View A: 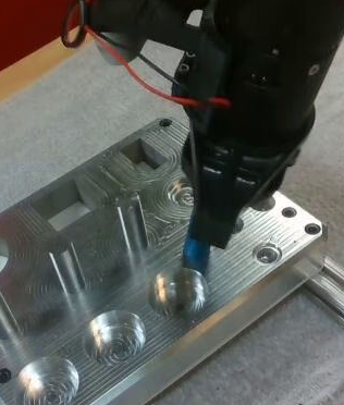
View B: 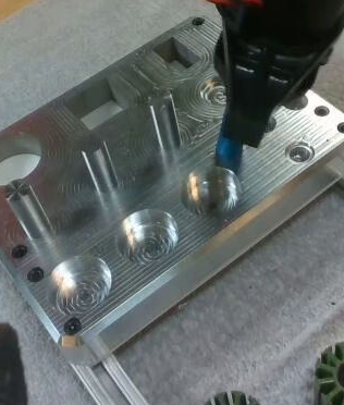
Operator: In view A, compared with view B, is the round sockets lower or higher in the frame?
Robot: lower
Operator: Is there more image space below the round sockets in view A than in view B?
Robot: no
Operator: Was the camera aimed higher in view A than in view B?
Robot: yes
